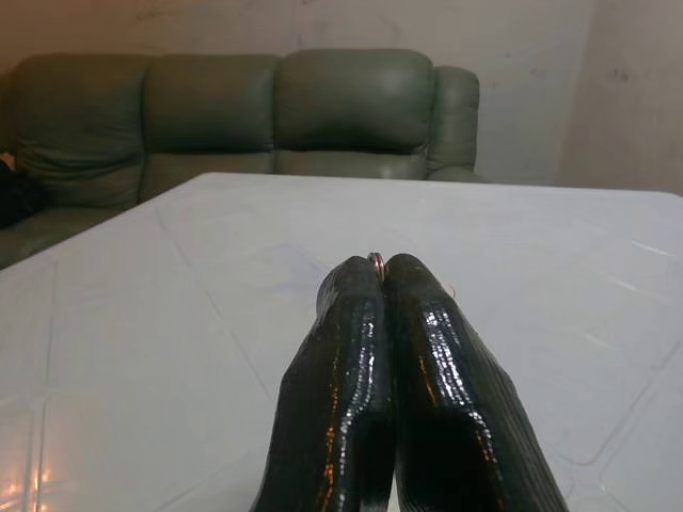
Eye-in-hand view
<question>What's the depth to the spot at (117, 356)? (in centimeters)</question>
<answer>Somewhere near 26.4 centimeters.</answer>
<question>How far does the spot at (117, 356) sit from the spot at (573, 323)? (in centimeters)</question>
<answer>Close to 30.3 centimeters.</answer>
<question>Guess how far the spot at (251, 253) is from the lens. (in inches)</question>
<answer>About 16.5 inches from the camera.</answer>
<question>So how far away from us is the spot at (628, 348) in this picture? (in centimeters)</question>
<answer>That's 27.8 centimeters.</answer>
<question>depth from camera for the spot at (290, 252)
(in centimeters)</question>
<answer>I'd say 42.2 centimeters.</answer>
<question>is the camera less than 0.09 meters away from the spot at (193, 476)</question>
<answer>nope</answer>
